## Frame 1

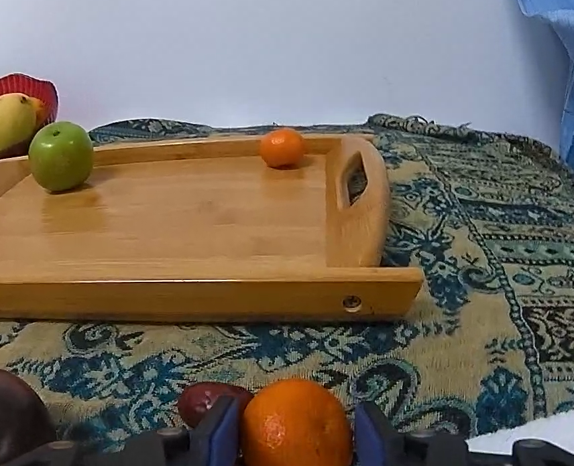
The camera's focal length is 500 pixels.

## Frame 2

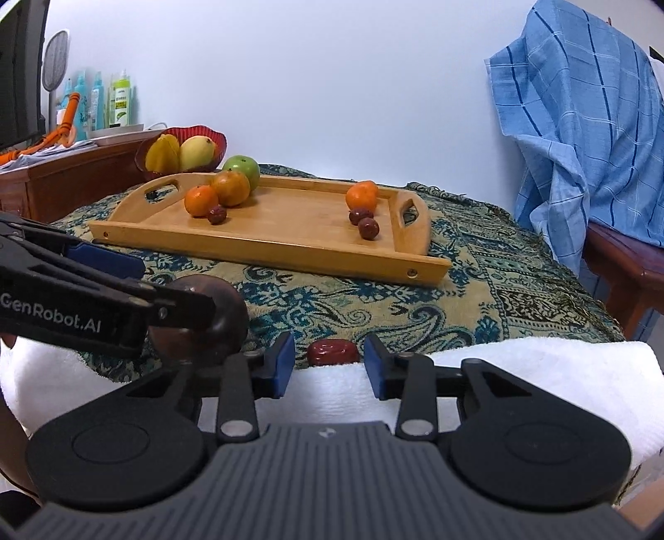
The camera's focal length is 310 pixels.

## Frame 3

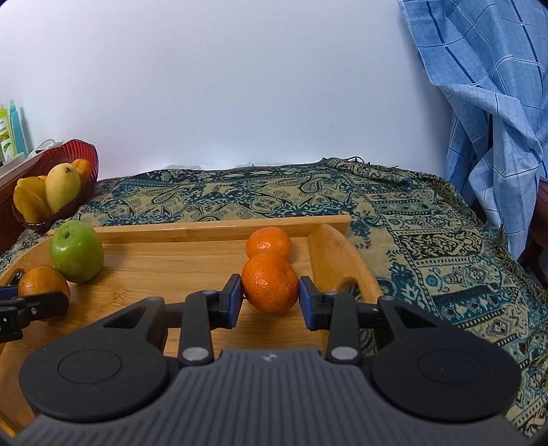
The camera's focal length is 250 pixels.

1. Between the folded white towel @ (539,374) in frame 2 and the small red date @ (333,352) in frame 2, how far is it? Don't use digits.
Fourteen centimetres
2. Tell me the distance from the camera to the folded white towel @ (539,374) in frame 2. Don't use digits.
Sixteen centimetres
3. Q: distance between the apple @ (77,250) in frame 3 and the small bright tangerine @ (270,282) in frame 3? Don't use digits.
Eighteen centimetres
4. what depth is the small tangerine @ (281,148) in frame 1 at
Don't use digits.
Forty centimetres
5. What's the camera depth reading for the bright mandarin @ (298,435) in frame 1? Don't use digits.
Fifteen centimetres
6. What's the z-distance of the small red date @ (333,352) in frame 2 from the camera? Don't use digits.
Eighteen centimetres
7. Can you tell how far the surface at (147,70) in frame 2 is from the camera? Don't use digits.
Seventy-three centimetres
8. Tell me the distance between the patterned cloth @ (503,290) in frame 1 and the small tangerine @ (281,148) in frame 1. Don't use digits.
Twenty-two centimetres
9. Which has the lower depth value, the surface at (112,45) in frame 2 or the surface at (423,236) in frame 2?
The surface at (423,236) in frame 2
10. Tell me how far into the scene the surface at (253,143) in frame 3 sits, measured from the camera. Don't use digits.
Fifty-four centimetres
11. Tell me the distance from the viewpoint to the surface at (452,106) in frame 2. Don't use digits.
Sixty-seven centimetres
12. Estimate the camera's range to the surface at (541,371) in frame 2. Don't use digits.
Sixteen centimetres
